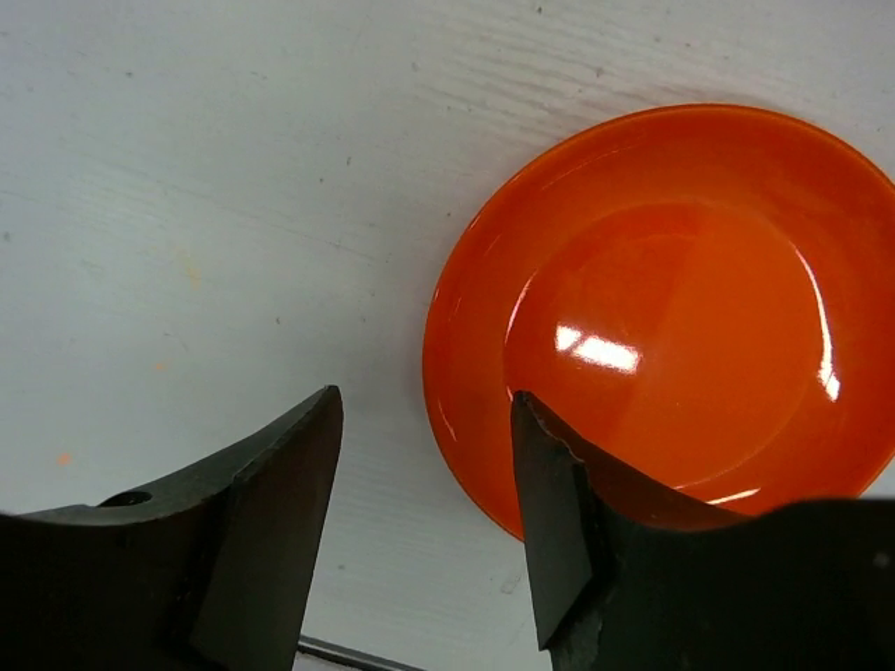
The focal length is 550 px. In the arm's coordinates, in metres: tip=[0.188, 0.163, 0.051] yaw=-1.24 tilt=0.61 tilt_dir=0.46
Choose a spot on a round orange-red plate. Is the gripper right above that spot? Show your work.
Round orange-red plate: at (678, 278)
Going straight down, the gripper lands at: (435, 373)
Gap right in the image ≈ 0.075 m
Gap up in the image ≈ 0.030 m
Image right, in the arm's axes = (cos(yaw), sin(yaw)) = (cos(-1.24), sin(-1.24)) = (0.325, -0.946)
Image up, in the arm's axes = (-sin(yaw), cos(yaw)) = (0.946, 0.325)
Move = gap right × image right + gap up × image up = 0.075 × (0.325, -0.946) + 0.030 × (0.946, 0.325) = (0.053, -0.061) m
Target = tip + move = (0.188, 0.163) + (0.053, -0.061) = (0.241, 0.102) m
Length of the move = √(0.053² + (-0.061)²) = 0.081 m
Lined up (within 0.02 m)? 0.081 ≥ 0.02, so no
